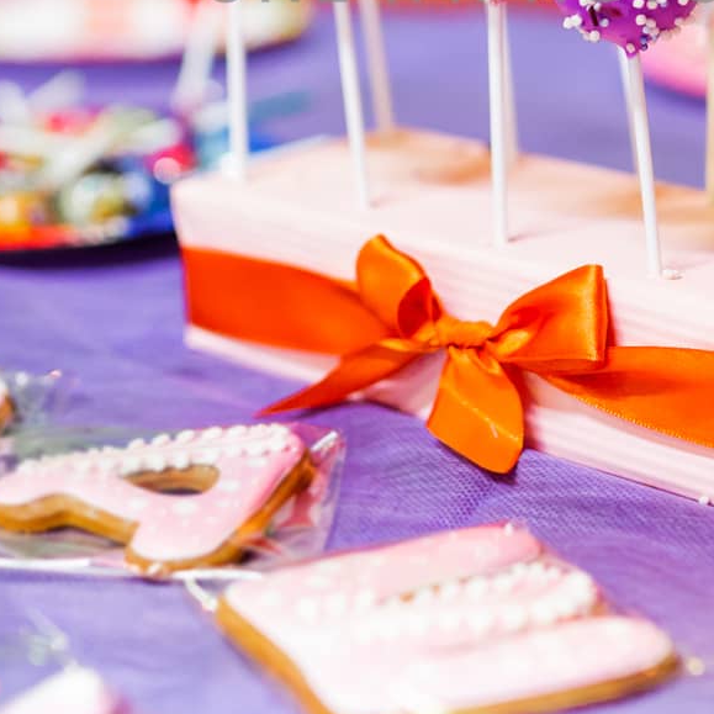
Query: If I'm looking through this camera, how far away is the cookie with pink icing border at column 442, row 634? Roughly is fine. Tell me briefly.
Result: 66 cm from the camera.
